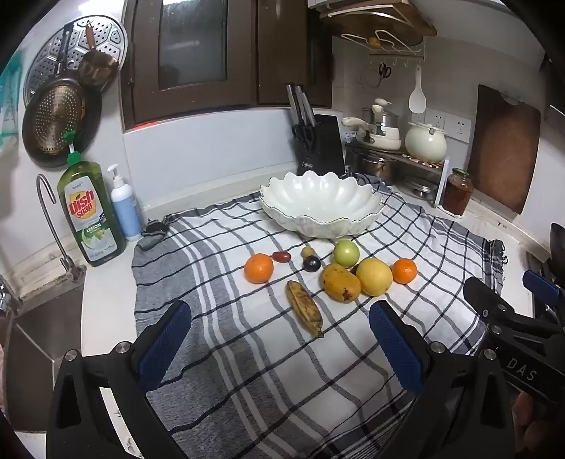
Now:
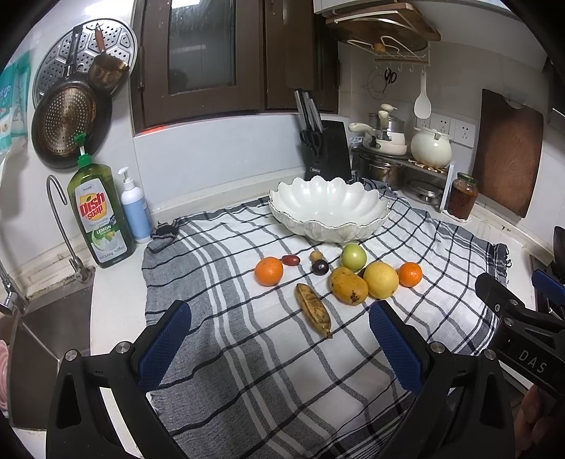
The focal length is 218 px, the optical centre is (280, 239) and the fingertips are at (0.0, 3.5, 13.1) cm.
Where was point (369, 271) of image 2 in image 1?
[362, 268]
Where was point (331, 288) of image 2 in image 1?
[323, 285]
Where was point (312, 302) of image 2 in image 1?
[303, 300]
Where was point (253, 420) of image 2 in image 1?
[243, 422]
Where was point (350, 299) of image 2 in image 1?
[342, 296]
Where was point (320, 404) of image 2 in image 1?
[312, 406]
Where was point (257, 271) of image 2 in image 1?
[247, 268]
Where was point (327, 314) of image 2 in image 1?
[318, 312]
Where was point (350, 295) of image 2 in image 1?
[343, 293]
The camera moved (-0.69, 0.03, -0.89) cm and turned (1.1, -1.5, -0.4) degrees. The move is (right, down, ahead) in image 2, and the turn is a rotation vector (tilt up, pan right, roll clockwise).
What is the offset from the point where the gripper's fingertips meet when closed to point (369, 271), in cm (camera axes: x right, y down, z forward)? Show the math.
Same point in image 1: (362, 268)
Lens distortion: small
With the camera's turn undone = (362, 268) rotated by (-1.1, 1.5, 0.4) degrees = (369, 273)
Shift in y = 273 - 271 = 2 px, too small to triangulate
Depth ~ 31.3 cm
Right of the camera ~ 13.8 cm
Down from the camera ~ 4.9 cm
Offset = (right, down, depth) - fingertips = (13.8, 4.9, 31.3) - (0.0, 3.5, 13.1) = (13.8, 1.4, 18.2) cm
Between the fingers? no
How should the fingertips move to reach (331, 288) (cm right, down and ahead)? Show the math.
Same point in image 1: (323, 285)
Lens distortion: small
With the camera's turn undone = (323, 285) rotated by (-1.1, 1.5, 0.4) degrees = (329, 290)
Shift in x = 329 - 331 = -2 px, too small to triangulate
Depth ~ 32.4 cm
Right of the camera ~ 7.9 cm
Down from the camera ~ 7.5 cm
Offset = (right, down, depth) - fingertips = (7.9, 7.5, 32.4) - (0.0, 3.5, 13.1) = (7.9, 4.0, 19.3) cm
Between the fingers? no
